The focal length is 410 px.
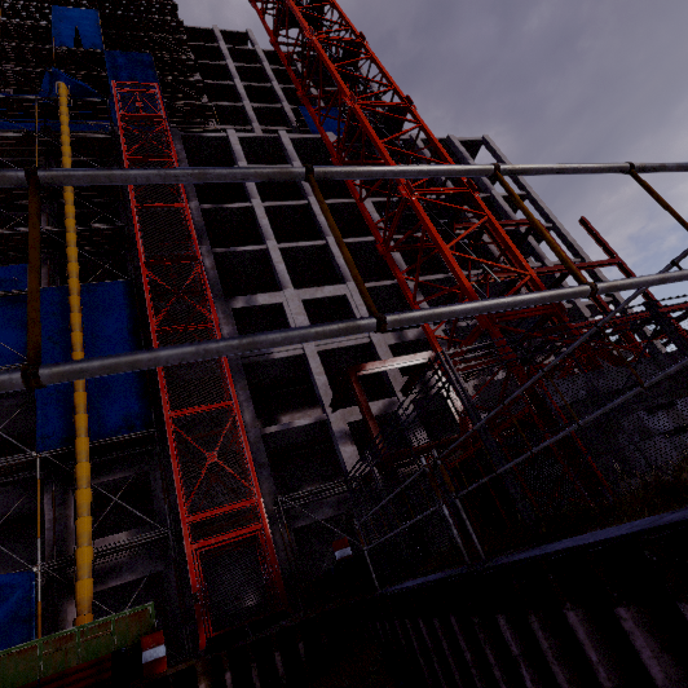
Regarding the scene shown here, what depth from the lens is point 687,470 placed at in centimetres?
383

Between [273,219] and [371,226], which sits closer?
[371,226]

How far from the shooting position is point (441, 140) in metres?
39.4

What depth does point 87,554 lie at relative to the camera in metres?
12.3

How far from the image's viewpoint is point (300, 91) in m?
19.8

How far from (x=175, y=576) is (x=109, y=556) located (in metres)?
3.12

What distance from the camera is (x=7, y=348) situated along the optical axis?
17.2 m

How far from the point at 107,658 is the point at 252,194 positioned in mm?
26308

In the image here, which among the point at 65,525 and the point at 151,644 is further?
the point at 65,525

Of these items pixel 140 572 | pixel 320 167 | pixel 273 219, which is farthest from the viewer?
pixel 273 219

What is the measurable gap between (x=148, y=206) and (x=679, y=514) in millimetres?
23886

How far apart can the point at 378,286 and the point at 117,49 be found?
38.5 meters

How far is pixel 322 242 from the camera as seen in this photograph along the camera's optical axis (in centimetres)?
2767

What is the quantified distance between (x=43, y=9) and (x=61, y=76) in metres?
14.5

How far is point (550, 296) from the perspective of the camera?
104 cm

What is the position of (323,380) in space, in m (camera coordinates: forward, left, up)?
(21.25, 1.04, -1.96)

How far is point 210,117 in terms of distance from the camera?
127ft

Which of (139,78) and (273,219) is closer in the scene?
(273,219)

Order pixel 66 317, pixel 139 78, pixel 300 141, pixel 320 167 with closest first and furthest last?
pixel 320 167
pixel 66 317
pixel 300 141
pixel 139 78

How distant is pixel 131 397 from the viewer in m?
16.6

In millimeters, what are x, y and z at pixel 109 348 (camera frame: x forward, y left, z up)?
(17690, 10149, -239)

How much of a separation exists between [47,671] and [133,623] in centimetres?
198

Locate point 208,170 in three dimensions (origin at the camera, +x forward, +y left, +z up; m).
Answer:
(1.01, 0.32, 0.41)
